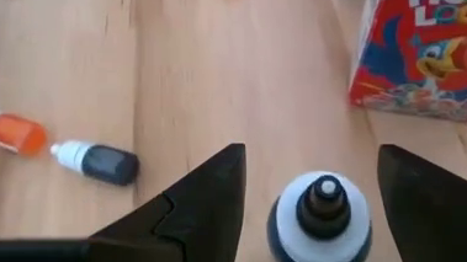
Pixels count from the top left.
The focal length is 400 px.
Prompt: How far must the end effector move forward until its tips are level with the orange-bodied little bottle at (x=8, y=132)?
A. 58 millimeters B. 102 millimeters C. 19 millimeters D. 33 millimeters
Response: B

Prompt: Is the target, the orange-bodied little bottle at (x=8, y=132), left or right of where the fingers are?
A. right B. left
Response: B

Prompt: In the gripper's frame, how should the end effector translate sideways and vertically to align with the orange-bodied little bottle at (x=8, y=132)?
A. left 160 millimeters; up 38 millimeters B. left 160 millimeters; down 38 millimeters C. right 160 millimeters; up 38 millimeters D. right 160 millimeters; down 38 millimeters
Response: B

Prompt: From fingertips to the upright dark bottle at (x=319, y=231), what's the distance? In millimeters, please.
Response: 18 millimeters

